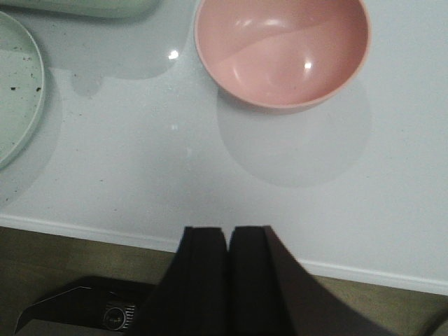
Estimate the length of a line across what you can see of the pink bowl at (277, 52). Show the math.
Real size ~ 12.7 cm
Edge pixels: (199, 53), (367, 53)
Size in the image = 367 - 199 = 168 px
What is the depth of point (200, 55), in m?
0.260
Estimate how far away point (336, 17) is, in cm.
27.6
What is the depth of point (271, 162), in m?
0.299
